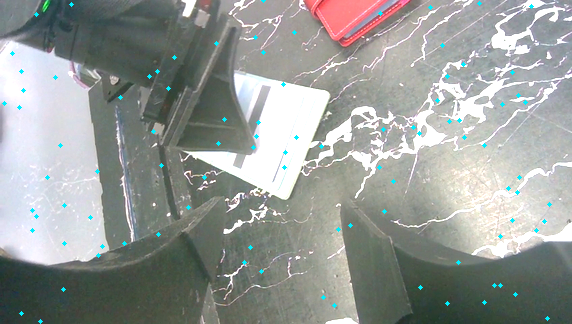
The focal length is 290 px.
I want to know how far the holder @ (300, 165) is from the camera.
The camera sees the holder @ (300, 165) at a depth of 26.3 centimeters.
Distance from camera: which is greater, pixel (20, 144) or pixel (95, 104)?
Of pixel (20, 144) and pixel (95, 104), the one sitting further away is pixel (20, 144).
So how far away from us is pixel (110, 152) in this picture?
The camera is separated from pixel (110, 152) by 41.3 centimeters.
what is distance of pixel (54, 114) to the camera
Measured from the camera, pixel (54, 114) is 51.9 centimeters away.
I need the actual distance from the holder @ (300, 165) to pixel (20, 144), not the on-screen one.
Straight-line distance, the holder @ (300, 165) to pixel (20, 144): 62.4 centimeters.
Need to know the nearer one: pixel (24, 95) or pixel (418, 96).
Measured from the camera, the closer of pixel (24, 95) and pixel (418, 96) is pixel (418, 96).
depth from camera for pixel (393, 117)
Pixel (393, 117) is at a depth of 23.3 centimeters.
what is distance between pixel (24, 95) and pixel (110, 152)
The actual distance between pixel (24, 95) and pixel (110, 152) is close to 37.3 centimeters.
